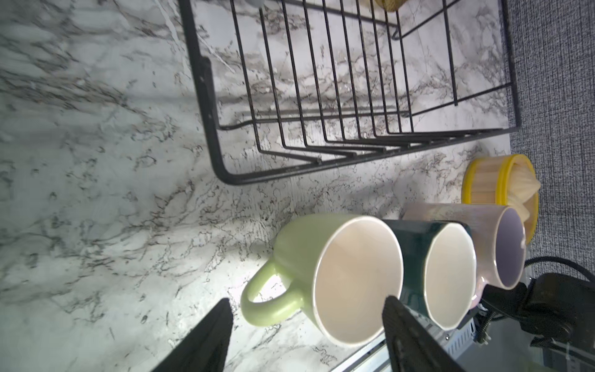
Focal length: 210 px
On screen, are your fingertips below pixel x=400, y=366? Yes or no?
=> no
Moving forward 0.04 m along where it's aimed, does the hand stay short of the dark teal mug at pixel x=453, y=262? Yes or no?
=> yes
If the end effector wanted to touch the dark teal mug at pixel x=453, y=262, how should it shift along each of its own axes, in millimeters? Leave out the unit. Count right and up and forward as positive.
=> +148, -65, +91
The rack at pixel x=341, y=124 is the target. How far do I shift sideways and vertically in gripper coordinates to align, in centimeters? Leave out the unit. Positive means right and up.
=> +4.7, +3.9
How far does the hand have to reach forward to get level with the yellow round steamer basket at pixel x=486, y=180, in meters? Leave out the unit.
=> 0.277
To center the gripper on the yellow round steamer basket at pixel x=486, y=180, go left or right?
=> right
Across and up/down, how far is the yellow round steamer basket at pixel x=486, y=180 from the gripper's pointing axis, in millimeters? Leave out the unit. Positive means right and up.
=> +327, -66
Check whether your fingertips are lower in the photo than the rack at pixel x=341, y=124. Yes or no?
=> yes
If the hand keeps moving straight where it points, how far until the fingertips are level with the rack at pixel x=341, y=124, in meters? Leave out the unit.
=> 0.200
